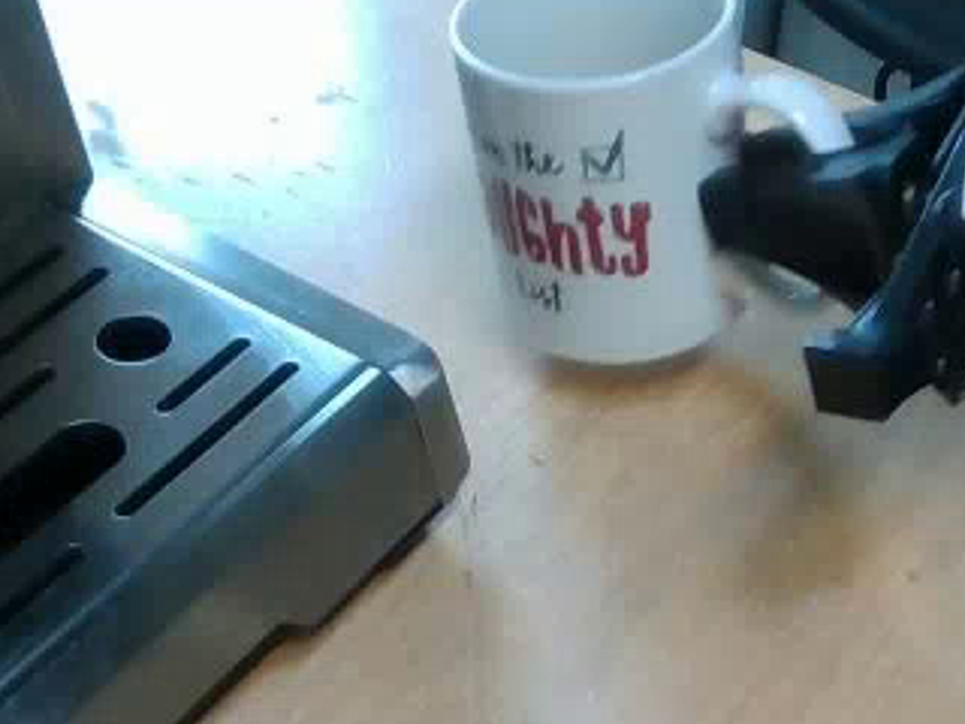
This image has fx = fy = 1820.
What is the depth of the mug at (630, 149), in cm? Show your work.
True size ≈ 10.2 cm
Edges: (480, 179), (835, 109)
Size in pixels = √((835 − 480)² + (179 − 109)²) = 362 px
Depth = focal length × true size / size in pixels = 1820 × 10.2 / 362 = 51.3 cm
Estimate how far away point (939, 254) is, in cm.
44.5
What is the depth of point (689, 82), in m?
0.483
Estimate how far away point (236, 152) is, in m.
0.626
